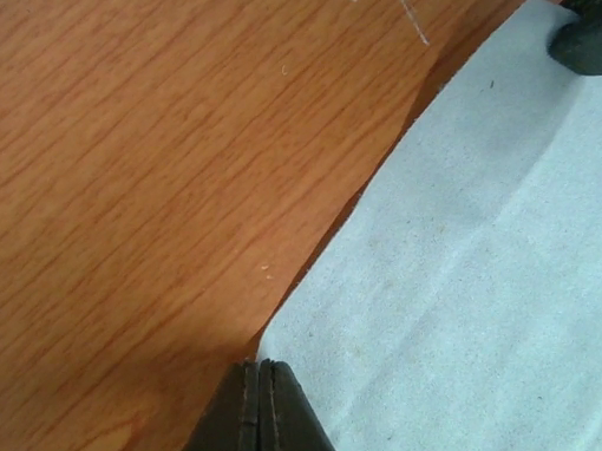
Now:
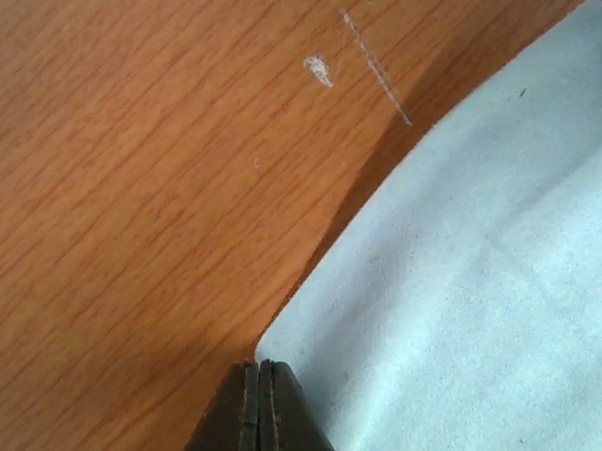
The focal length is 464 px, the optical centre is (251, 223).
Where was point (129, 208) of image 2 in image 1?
[156, 108]
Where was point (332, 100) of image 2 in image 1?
[356, 15]
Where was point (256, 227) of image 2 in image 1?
[283, 133]
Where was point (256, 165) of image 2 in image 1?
[284, 73]
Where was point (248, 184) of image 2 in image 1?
[275, 91]
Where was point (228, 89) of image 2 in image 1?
out of view
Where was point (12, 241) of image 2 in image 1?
[30, 136]
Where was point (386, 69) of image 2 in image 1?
out of view
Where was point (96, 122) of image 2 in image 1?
[122, 17]
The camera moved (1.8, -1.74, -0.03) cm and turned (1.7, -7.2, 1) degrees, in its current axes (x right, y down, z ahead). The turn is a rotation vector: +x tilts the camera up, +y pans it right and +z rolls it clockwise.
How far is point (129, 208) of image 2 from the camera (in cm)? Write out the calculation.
Same point in image 1: (156, 108)
Lens distortion: small
With the camera's turn undone = (156, 108) rotated by (-1.7, 7.2, -1) degrees = (214, 126)
Shift in x = 214 - 129 = 85 px
Pixels from centre = 214 - 251 = -37 px
Depth = (focal length · move right - pixels from centre · move ahead) / shift = (464 · 1.8 - (-37) · (-0.03)) / 85 = (835.2 - 1.11) / 85 = 834.09 / 85 = 9.8 cm
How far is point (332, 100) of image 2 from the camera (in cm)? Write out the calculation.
Same point in image 1: (356, 15)
Lens distortion: small
With the camera's turn undone = (356, 15) rotated by (-1.7, 7.2, -1) degrees = (414, 22)
Shift in x = 414 - 332 = 82 px
Pixels from centre = 414 - 251 = 163 px
Depth = (focal length · move right - pixels from centre · move ahead) / shift = (464 · 1.8 - 163 · (-0.03)) / 82 = (835.2 - (-4.89)) / 82 = 840.09 / 82 = 10.2 cm
